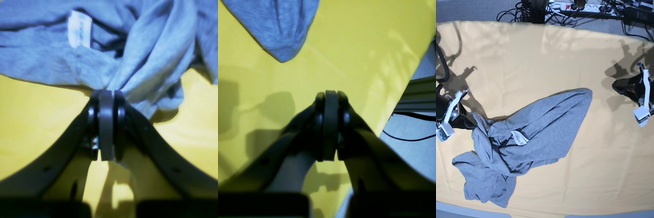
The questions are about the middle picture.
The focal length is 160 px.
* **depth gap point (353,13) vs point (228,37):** 0.055m
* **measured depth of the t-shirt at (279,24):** 0.189m
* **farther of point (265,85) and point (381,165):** point (265,85)
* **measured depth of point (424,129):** 1.220m
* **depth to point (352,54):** 0.234m
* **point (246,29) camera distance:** 0.182m
